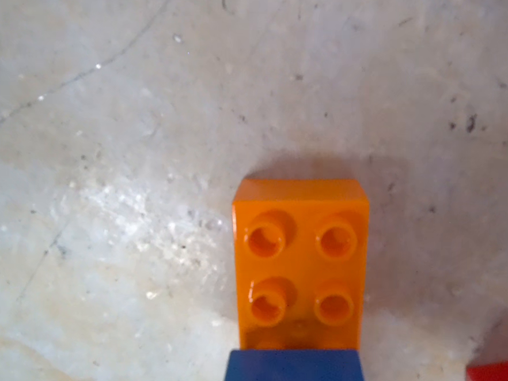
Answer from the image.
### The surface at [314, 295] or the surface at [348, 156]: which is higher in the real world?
The surface at [314, 295]

